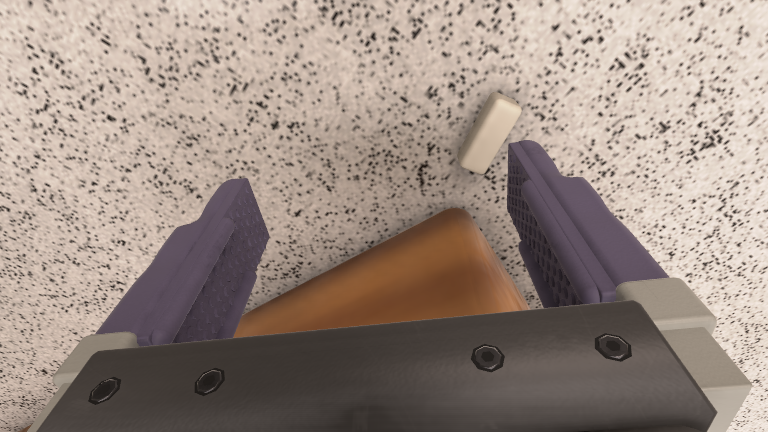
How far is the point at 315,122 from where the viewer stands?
0.224 metres

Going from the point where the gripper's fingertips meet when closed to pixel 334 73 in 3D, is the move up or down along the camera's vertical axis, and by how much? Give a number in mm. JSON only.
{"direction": "up", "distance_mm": 65}

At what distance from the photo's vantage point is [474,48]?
0.664ft

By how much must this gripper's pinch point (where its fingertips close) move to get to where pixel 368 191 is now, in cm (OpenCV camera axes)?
(-0.8, -0.6, 9.6)

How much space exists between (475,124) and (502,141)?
0.057 ft

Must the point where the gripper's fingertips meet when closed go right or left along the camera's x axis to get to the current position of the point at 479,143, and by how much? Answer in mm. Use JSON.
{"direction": "right", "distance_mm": 52}

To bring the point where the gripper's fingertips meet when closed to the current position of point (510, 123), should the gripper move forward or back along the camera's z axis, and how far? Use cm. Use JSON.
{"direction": "forward", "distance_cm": 5.4}

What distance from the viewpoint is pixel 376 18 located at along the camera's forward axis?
0.195 meters

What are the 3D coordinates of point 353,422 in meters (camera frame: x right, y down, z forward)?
(-0.004, 0.028, 0.054)

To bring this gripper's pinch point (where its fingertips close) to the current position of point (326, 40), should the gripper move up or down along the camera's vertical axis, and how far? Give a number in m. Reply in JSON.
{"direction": "up", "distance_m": 0.078}

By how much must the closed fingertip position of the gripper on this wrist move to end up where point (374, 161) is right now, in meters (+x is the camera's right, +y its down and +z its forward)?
(-0.004, -0.023, 0.084)

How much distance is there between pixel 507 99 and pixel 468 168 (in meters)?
0.041

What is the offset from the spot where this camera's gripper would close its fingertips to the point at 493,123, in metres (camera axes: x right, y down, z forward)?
(0.058, -0.039, 0.054)

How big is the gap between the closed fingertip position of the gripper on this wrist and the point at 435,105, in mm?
88

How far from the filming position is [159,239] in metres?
0.269

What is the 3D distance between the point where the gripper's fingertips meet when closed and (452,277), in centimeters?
7.3

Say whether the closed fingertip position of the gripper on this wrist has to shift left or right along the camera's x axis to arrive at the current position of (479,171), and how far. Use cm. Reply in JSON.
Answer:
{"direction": "right", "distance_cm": 5.5}

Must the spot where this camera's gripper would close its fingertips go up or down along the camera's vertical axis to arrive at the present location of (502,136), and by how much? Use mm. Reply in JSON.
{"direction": "up", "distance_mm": 33}

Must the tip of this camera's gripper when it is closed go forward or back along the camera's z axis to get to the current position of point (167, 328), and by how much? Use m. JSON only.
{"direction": "back", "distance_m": 0.062}
